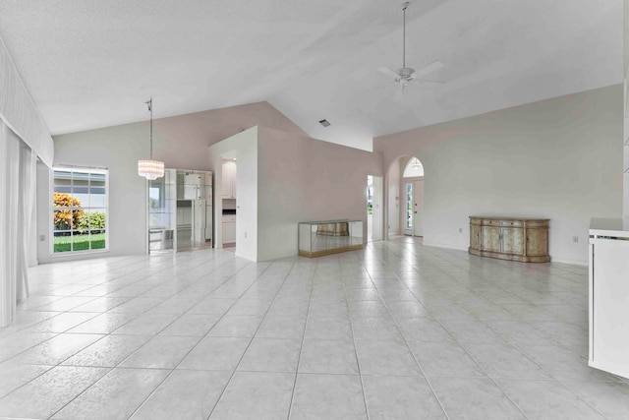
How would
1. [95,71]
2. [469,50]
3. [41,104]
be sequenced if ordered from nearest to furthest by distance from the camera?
[95,71]
[41,104]
[469,50]

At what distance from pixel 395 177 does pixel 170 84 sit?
815 centimetres

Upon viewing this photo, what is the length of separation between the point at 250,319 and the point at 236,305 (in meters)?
0.49

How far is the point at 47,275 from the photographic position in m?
4.76

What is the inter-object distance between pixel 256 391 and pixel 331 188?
239 inches

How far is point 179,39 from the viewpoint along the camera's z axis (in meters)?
3.18

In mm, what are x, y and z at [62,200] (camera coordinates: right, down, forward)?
(-5529, -216, 6496)

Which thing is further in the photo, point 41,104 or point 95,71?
point 41,104

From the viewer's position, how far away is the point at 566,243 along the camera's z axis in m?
5.77

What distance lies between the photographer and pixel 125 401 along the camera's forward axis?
5.63 ft

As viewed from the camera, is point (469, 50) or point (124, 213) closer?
point (469, 50)

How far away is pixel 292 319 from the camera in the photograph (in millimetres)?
2979

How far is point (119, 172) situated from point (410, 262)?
6.57 m

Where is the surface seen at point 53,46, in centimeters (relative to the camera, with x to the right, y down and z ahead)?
(-230, -144, 261)

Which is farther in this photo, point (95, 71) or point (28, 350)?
point (95, 71)

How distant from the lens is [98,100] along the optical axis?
4.43 metres

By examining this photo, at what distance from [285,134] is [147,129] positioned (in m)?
3.30

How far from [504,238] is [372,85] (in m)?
4.34

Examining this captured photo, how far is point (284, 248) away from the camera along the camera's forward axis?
21.1 ft

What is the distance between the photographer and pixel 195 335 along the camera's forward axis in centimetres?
260

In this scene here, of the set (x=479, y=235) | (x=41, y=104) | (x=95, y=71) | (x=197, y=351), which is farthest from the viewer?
(x=479, y=235)

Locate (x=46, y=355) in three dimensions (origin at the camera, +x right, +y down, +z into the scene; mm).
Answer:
(-2040, 1108, 2256)

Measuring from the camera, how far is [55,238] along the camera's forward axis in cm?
620
